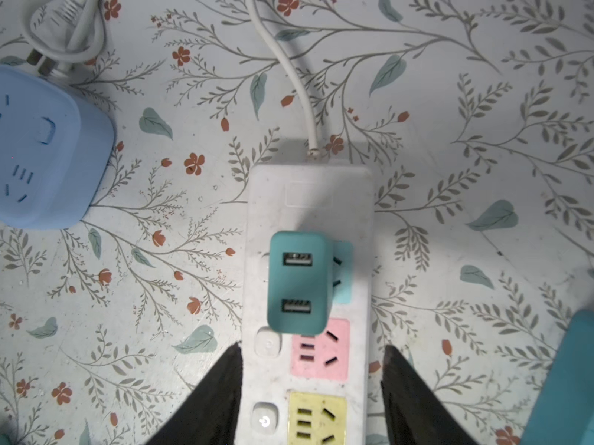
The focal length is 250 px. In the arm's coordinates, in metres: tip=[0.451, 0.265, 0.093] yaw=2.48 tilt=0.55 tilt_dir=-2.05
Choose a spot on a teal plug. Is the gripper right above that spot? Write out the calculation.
Teal plug: at (297, 281)
Going straight down, the gripper lands at: (323, 301)
Gap right in the picture ~ -0.006 m
Gap up in the picture ~ 0.026 m
Picture right, in the arm's axes = (cos(yaw), sin(yaw)) = (cos(2.48), sin(2.48)) = (-0.789, 0.614)
Picture up, in the arm's axes = (-sin(yaw), cos(yaw)) = (-0.614, -0.789)
Move = gap right * picture right + gap up * picture up = -0.006 * (-0.789, 0.614) + 0.026 * (-0.614, -0.789) = (-0.011, -0.024) m
New position = tip + move = (0.451, 0.265) + (-0.011, -0.024) = (0.440, 0.241) m
Length of the move = sqrt((-0.011)**2 + (-0.024)**2) = 0.026 m
Lined up (within 0.02 m)? 0.026 >= 0.02, so no
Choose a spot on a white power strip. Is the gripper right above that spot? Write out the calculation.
White power strip: at (308, 192)
Going straight down, the gripper lands at: (323, 301)
Gap right in the picture ~ -0.006 m
Gap up in the picture ~ 0.068 m
Picture right, in the arm's axes = (cos(yaw), sin(yaw)) = (cos(2.48), sin(2.48)) = (-0.789, 0.614)
Picture up, in the arm's axes = (-sin(yaw), cos(yaw)) = (-0.614, -0.789)
Move = gap right * picture right + gap up * picture up = -0.006 * (-0.789, 0.614) + 0.068 * (-0.614, -0.789) = (-0.037, -0.057) m
New position = tip + move = (0.451, 0.265) + (-0.037, -0.057) = (0.414, 0.208) m
Length of the move = sqrt((-0.037)**2 + (-0.057)**2) = 0.068 m
Lined up (within 0.02 m)? 0.068 >= 0.02, so no
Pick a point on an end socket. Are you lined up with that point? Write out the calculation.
End socket: at (343, 297)
Going straight down, the gripper lands at: (323, 301)
Gap right in the picture ~ 0.013 m
Gap up in the picture ~ 0.010 m
Picture right, in the arm's axes = (cos(yaw), sin(yaw)) = (cos(2.48), sin(2.48)) = (-0.789, 0.614)
Picture up, in the arm's axes = (-sin(yaw), cos(yaw)) = (-0.614, -0.789)
Move = gap right * picture right + gap up * picture up = 0.013 * (-0.789, 0.614) + 0.010 * (-0.614, -0.789) = (-0.016, 0.000) m
New position = tip + move = (0.451, 0.265) + (-0.016, 0.000) = (0.435, 0.265) m
Length of the move = sqrt((-0.016)**2 + 0.000**2) = 0.016 m
Lined up (within 0.02 m)? 0.016 < 0.02, so yes
